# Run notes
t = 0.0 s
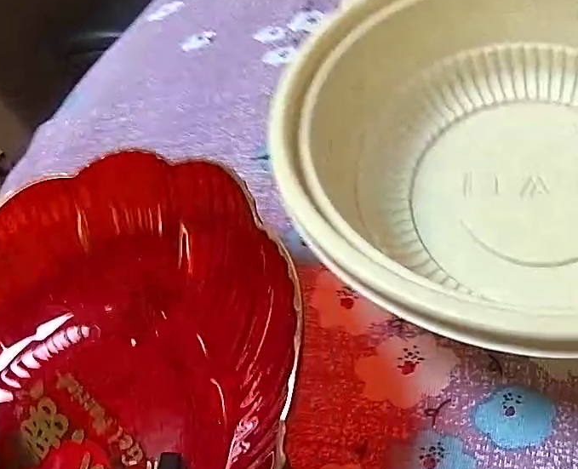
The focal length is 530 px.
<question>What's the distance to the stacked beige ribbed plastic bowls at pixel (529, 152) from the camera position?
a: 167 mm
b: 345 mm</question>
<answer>a</answer>
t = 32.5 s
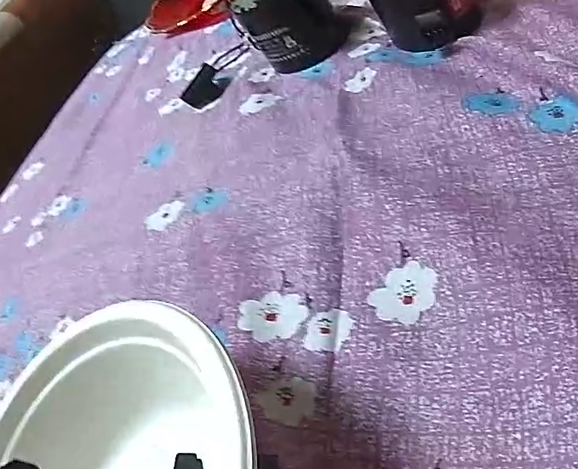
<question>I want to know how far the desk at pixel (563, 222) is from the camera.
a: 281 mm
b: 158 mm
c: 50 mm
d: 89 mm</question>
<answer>b</answer>
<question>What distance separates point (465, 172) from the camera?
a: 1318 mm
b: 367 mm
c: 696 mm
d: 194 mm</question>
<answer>d</answer>
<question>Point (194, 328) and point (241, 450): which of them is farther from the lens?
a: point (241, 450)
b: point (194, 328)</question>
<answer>b</answer>
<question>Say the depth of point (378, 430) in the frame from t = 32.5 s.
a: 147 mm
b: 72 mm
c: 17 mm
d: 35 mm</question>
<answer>a</answer>
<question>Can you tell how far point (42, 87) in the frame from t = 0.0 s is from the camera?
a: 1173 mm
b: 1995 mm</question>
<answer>a</answer>
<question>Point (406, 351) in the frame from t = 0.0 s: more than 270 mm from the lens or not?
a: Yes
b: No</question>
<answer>b</answer>
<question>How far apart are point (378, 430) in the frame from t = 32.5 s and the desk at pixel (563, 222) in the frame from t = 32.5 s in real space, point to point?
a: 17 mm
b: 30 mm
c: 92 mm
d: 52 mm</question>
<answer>c</answer>
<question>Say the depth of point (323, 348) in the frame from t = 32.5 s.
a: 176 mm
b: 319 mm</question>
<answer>a</answer>
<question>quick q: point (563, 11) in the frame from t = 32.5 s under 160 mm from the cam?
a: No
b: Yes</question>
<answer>a</answer>
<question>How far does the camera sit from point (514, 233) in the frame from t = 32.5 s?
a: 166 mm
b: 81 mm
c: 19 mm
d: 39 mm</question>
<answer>a</answer>
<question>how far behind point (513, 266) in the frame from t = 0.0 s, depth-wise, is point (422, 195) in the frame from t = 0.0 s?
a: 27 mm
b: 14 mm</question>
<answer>a</answer>
